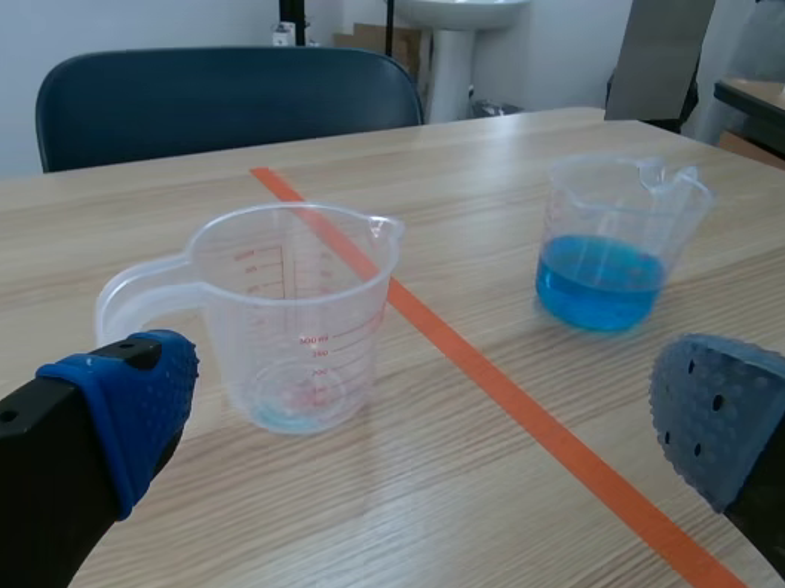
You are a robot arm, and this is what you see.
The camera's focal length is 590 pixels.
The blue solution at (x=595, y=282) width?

About 7.4cm, judging by the image.

